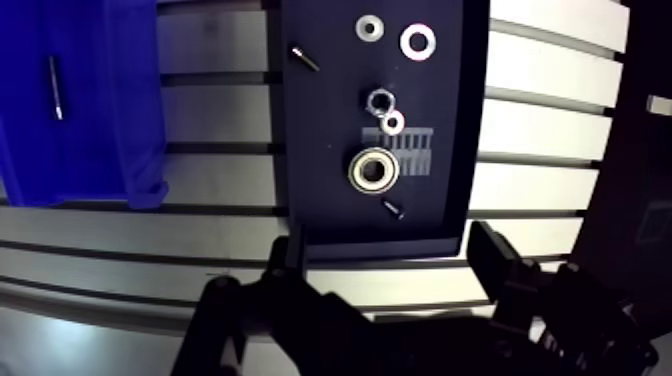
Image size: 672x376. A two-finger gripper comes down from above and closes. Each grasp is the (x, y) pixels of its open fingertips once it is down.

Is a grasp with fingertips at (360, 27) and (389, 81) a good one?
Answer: No

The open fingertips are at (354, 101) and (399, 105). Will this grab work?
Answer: Yes

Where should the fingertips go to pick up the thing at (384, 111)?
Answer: [[354, 121], [399, 80]]

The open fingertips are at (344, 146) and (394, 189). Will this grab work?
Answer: Yes

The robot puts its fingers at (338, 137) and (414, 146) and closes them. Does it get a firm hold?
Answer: No

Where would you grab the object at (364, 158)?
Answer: [[335, 183], [408, 149]]

